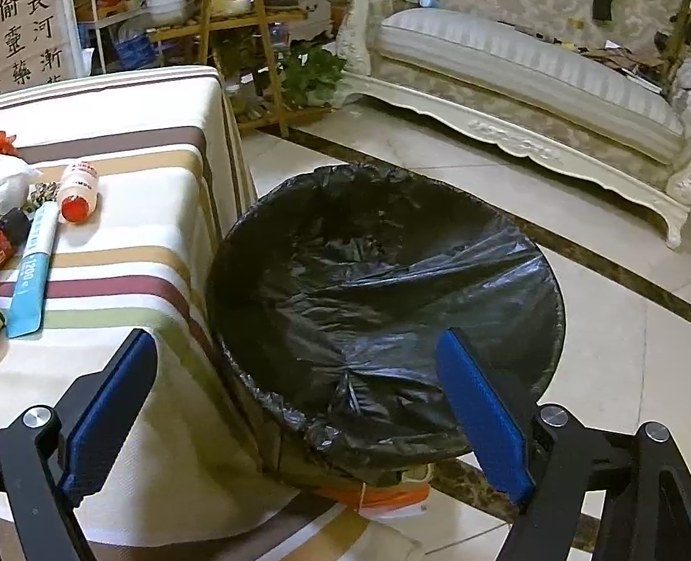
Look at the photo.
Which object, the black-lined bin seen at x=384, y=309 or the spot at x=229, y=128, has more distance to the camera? the spot at x=229, y=128
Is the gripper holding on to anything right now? No, its fingers are apart with nothing held between them.
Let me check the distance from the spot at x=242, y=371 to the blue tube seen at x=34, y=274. 13.0 cm
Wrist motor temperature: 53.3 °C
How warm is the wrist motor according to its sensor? The wrist motor is at 53.3 °C.
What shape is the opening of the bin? Round
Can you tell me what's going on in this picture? An open gripper is over a trash bin lined with a black plastic bag, beside a table with a striped cloth and a few small items, with a pale cushioned seat in the background.
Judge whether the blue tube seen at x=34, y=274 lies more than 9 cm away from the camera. yep
